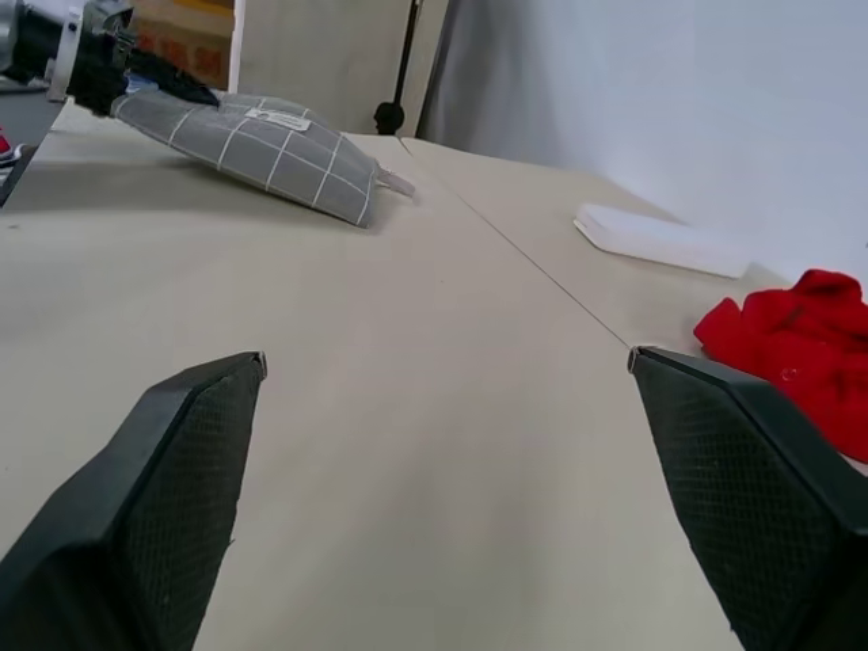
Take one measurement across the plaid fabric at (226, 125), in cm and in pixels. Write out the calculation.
Physical size ≈ 19.1 cm
Edges: (139, 91), (373, 184)
Size in pixels = √((373 − 139)² + (184 − 91)²) = 252 px
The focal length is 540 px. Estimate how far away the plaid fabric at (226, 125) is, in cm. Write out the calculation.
Depth = focal length × physical size ÷ size in pixels = 540 × 19.1 ÷ 252 = 40.9 cm
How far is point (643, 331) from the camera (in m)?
0.405
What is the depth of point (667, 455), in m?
0.090
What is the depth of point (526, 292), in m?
0.413
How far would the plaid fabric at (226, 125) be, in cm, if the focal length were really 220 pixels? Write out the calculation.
Depth = focal length × physical size ÷ size in pixels = 220 × 19.1 ÷ 252 = 16.7 cm
